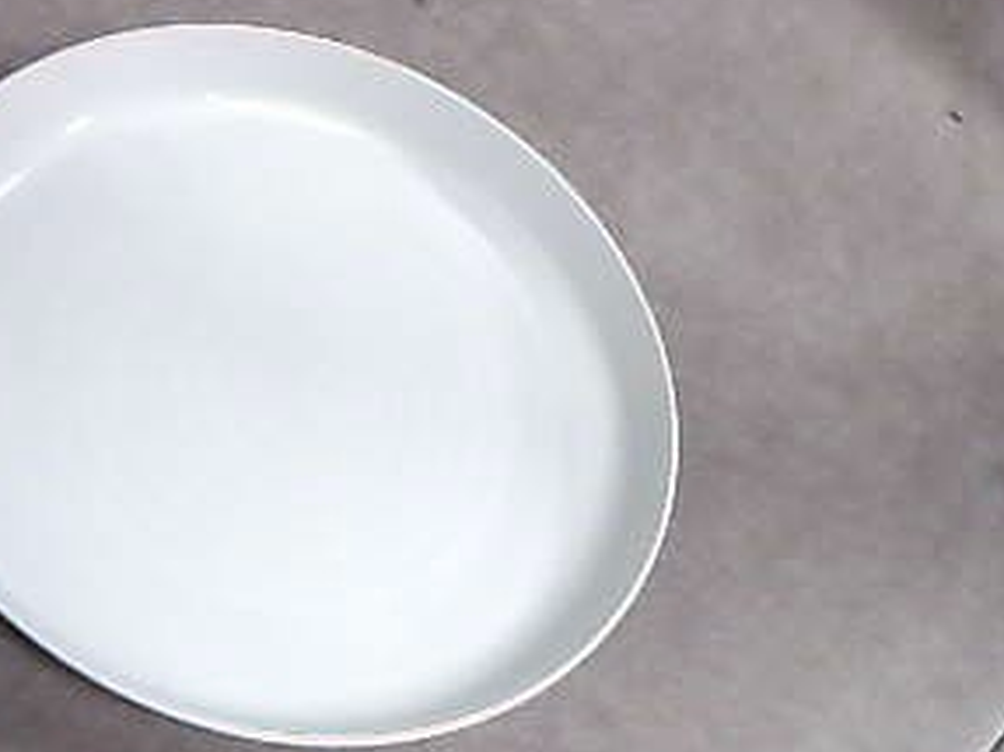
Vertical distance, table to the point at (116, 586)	0.0 centimetres
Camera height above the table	32.3 centimetres
